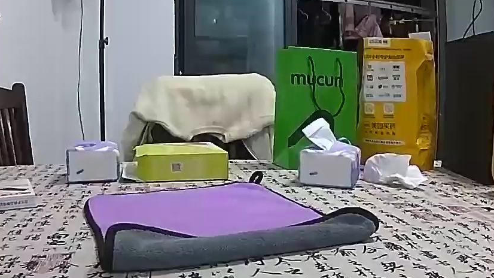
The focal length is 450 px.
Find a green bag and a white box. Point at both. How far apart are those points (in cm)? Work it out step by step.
Green bag: at (316, 81), depth ≈ 94.0 cm
White box: at (90, 163), depth ≈ 80.7 cm
Difference in the image plane ≈ 49.1 cm
Depth difference = 94.0 - 80.7 = 13.3 cm
Straight-line distance = √(difference in the image plane² + depth difference²) = √(49.1² + 13.3²) = 50.9 cm
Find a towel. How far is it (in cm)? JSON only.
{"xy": [233, 108], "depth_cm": 178.6}
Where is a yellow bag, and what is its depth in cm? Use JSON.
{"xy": [399, 90], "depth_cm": 93.8}
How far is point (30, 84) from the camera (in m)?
1.614
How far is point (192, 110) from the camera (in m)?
1.772
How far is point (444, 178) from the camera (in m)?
0.878
